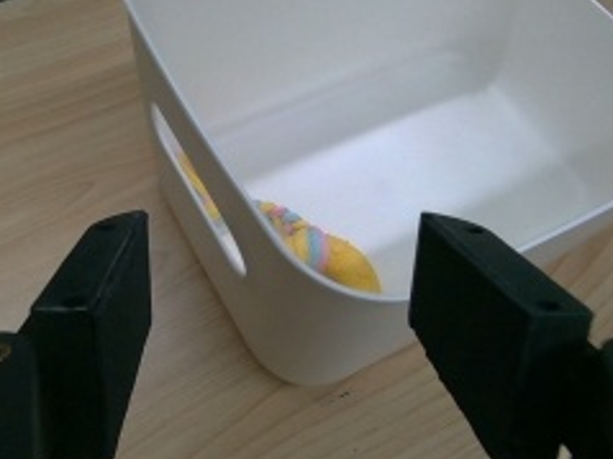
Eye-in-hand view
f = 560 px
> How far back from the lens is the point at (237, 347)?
29 cm from the camera.
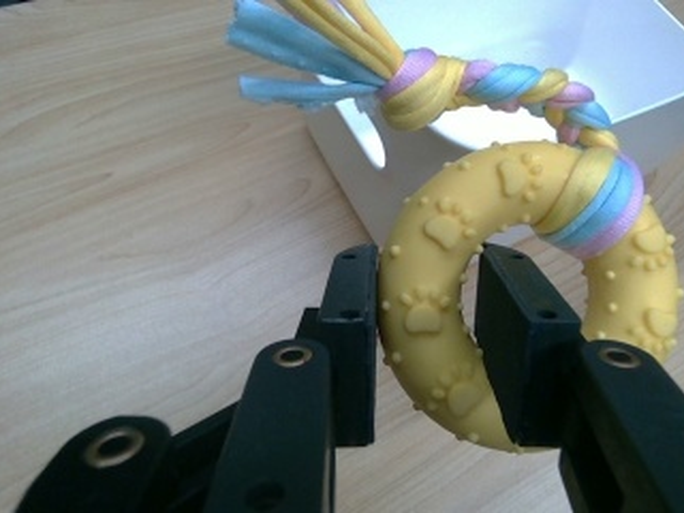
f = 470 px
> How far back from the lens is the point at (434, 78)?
9 cm from the camera.
